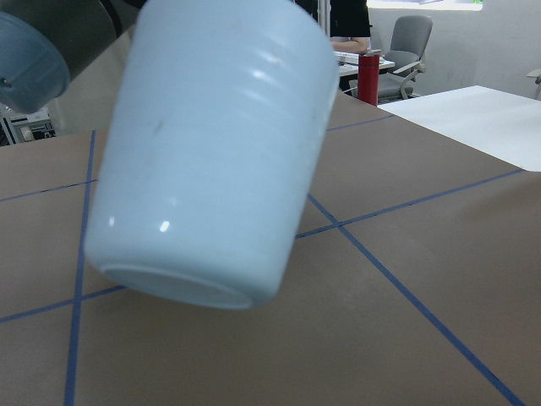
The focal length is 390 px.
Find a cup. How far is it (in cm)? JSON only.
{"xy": [175, 249], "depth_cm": 13.8}
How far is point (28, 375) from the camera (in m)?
0.429
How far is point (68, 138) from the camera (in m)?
1.149
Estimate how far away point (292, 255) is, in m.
0.577
